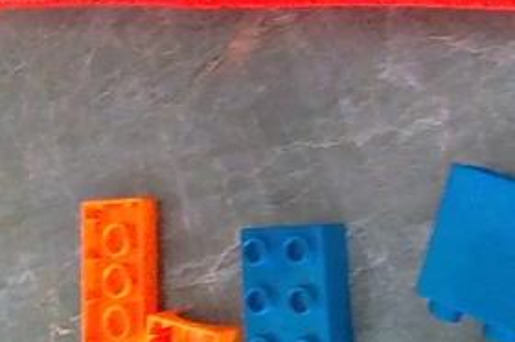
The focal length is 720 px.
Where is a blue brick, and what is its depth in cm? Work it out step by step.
Pixel: (293, 265)
Endpoints: (245, 303), (348, 299)
Span in pixels = √((348 - 245)² + (303 - 299)²) = 103 px
True span ≈ 3.4 cm
Distance = focal length · true span / span in pixels = 720 · 3.4 / 103 = 23.8 cm
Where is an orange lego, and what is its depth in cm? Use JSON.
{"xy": [122, 271], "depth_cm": 28.3}
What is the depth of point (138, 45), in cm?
31.1
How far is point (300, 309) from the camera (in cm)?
23.2
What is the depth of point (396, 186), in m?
0.242
